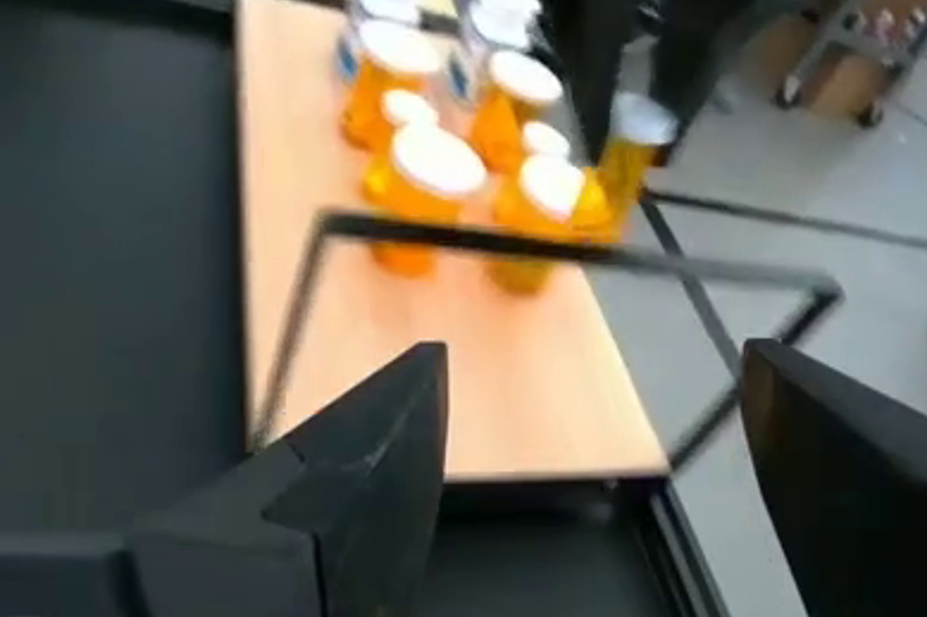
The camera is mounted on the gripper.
**Question:** Is the orange white-capped medicine bottle located at (437, 172) right of the gripper or left of it?
**Answer:** left

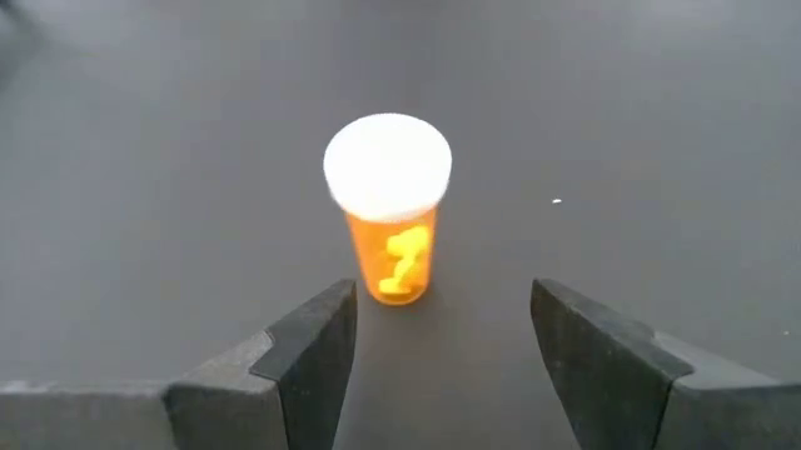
**Question:** Is the orange white-capped medicine bottle located at (388, 154) right of the gripper or left of it?
**Answer:** left

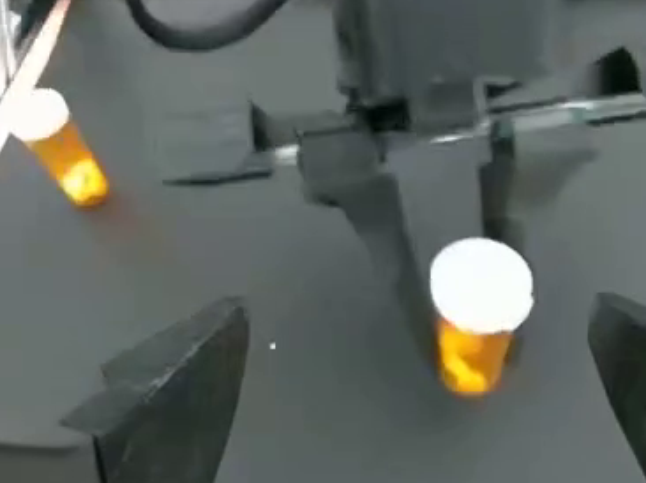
**Question:** Is the orange white-capped medicine bottle located at (479, 270) right of the gripper or left of it?
**Answer:** right

